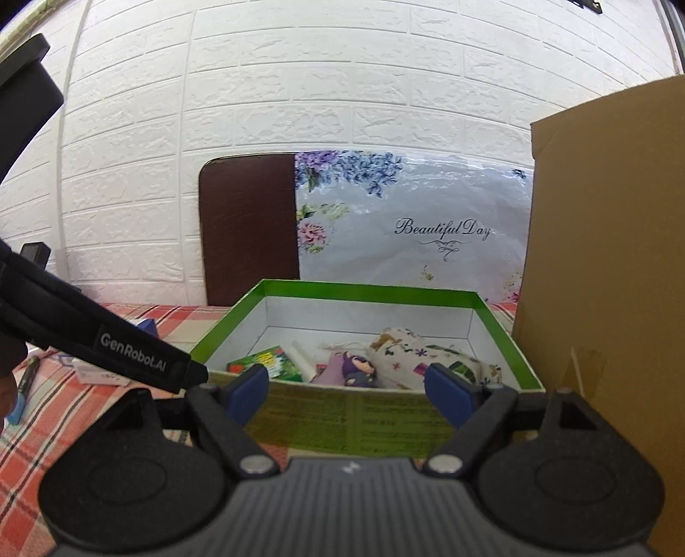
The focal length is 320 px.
Report the depth value at point (392,31).
=> About 0.400m.
From the camera, how far is point (173,67)?
=> About 0.388m.
point (403,276) or point (605,413) nearer to camera
=> Point (605,413).
Which is nearer to the camera, would you say: point (427,128) or point (320,345)?
=> Point (320,345).
